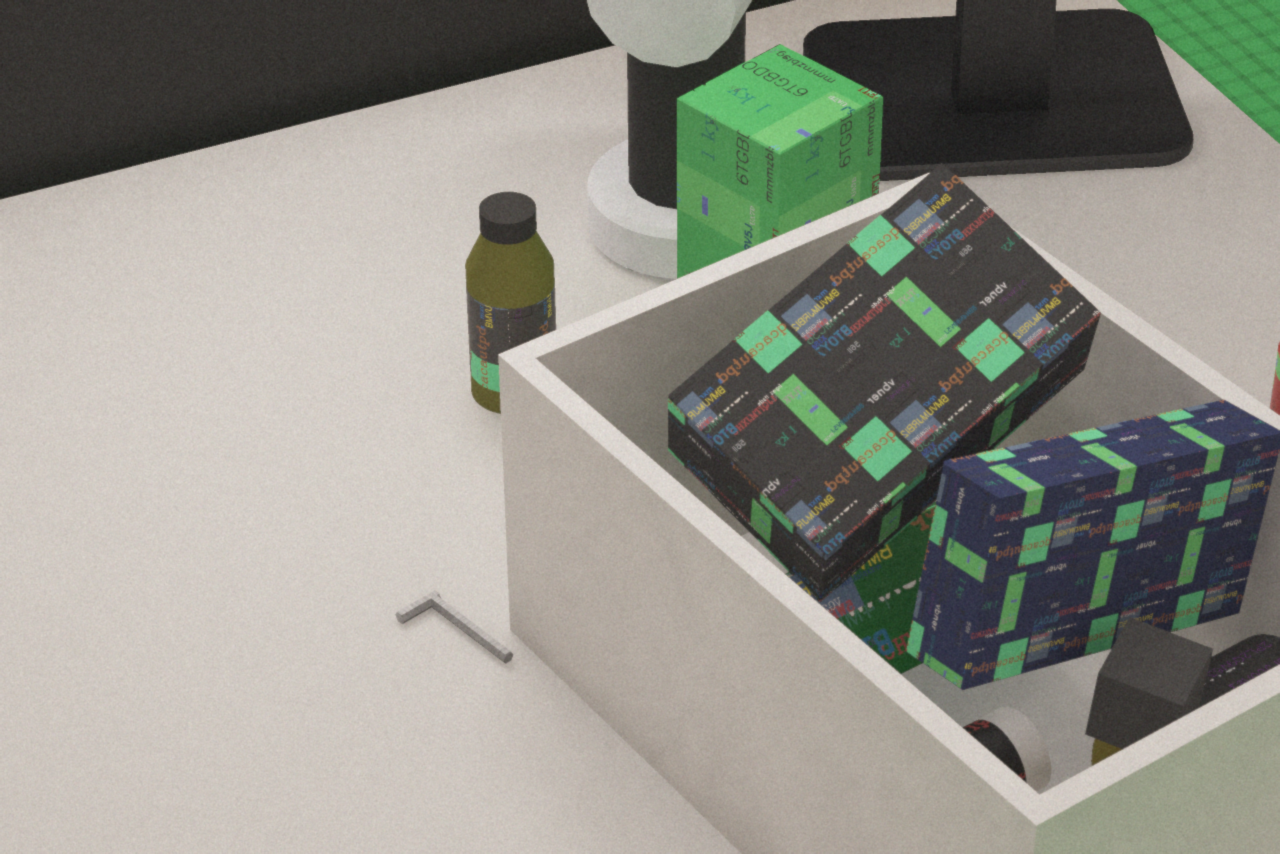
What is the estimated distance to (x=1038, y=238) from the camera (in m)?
1.911

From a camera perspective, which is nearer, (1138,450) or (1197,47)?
(1138,450)

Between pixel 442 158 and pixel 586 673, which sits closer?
pixel 586 673

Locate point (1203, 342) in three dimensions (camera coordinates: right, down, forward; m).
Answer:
(0.310, -0.047, 1.831)

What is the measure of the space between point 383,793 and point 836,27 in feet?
2.337

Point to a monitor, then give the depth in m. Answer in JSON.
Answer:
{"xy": [1012, 89], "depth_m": 1.989}

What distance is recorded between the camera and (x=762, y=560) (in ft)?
4.674

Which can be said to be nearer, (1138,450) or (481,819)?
(1138,450)

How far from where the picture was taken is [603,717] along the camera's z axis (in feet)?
5.229

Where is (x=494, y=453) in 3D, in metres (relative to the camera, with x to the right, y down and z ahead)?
(-0.077, 0.014, 1.758)

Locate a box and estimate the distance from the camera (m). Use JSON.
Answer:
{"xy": [1090, 540], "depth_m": 1.429}

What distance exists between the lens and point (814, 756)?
56.27 inches

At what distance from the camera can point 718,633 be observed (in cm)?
146.2

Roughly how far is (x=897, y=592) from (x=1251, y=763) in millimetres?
212

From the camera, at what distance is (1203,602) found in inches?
59.11

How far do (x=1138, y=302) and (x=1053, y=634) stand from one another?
0.460m

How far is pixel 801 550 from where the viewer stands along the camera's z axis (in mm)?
1472

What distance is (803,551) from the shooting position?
147.1 cm

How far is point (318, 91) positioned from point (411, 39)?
0.215ft
